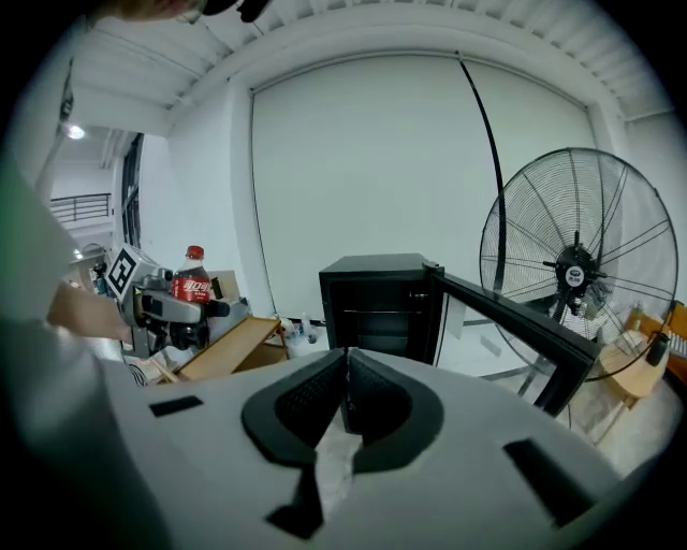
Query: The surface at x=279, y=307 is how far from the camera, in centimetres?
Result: Approximately 133.1 cm.
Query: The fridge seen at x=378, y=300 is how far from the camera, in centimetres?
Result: Approximately 61.6 cm.
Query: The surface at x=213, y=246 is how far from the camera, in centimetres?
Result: Approximately 107.7 cm.
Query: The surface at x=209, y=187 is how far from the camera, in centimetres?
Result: Approximately 95.4 cm.
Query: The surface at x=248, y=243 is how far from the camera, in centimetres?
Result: Approximately 111.1 cm.
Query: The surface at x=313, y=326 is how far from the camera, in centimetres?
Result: Approximately 128.3 cm.
